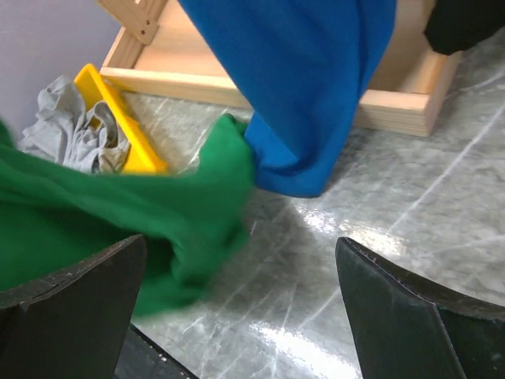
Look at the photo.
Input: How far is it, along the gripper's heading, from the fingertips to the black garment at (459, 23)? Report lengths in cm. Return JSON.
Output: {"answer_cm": 20.5}
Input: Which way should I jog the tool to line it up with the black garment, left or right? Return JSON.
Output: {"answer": "right"}
